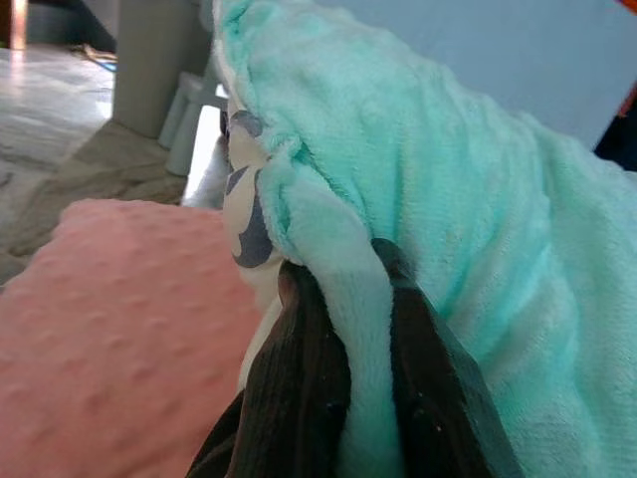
From the viewpoint of this photo, pixel column 583, row 406 is 9 centimeters away.
The distance from the camera to pixel column 274, row 144 exceeds that to pixel column 345, row 296 by 3 centimeters.
Of pixel column 325, row 321 and pixel column 298, row 116, the one with the larger depth is pixel column 298, row 116.
Measured from the camera, the closer of pixel column 296, row 220 and pixel column 618, row 296 is pixel column 296, row 220.
Straight-line distance, pixel column 274, row 144 to pixel column 298, row 116: 1 centimeter.
